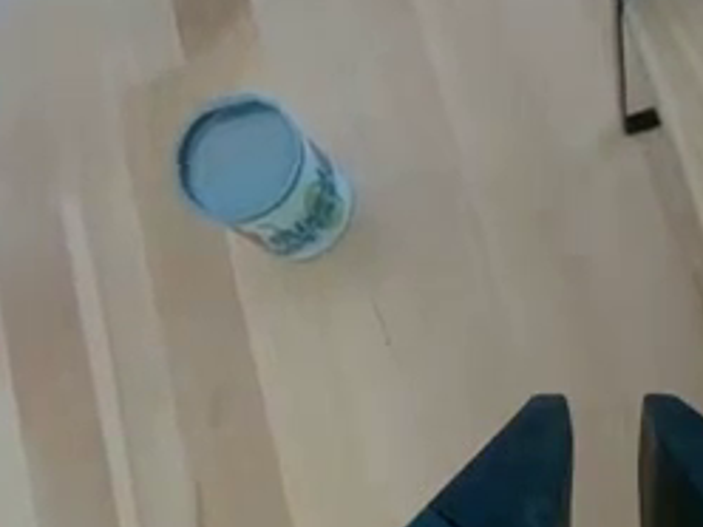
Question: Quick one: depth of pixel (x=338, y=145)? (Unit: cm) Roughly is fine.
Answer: The depth is 54 cm.

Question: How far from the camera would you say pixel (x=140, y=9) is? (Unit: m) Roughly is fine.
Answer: It's 0.60 m away.

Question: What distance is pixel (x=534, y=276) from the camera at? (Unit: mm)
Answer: 484 mm.

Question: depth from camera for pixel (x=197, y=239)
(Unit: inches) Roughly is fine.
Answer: The depth is 22 in.

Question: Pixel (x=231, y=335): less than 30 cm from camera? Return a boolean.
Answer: false

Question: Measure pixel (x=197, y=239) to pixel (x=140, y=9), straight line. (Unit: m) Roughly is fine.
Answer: Best guess: 0.16 m.

